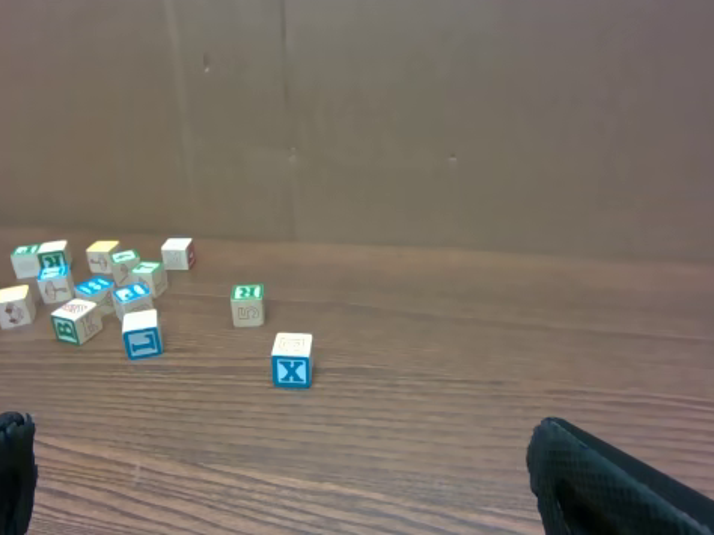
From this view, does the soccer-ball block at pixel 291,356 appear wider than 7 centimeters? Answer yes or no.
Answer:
no
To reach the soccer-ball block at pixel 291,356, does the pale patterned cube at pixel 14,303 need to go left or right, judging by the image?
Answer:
right
